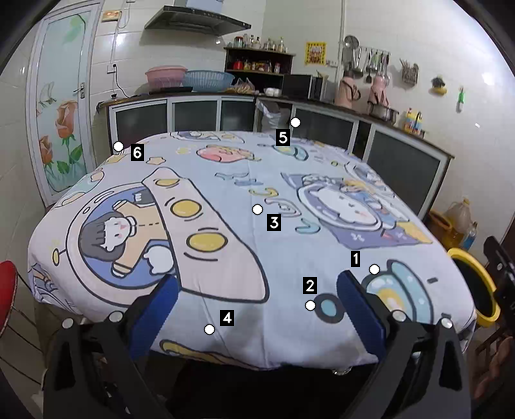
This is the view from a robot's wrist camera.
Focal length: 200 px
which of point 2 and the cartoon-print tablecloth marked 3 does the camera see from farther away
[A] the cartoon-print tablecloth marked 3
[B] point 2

[A]

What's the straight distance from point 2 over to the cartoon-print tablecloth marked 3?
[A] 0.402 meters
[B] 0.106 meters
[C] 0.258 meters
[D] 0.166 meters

[D]

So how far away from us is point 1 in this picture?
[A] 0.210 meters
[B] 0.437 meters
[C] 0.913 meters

[A]

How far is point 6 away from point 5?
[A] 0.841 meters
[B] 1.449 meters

[B]

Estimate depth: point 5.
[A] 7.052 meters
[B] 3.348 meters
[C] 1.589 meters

[C]

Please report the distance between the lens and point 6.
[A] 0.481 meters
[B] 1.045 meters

[B]

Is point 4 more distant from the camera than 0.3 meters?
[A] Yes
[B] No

[B]

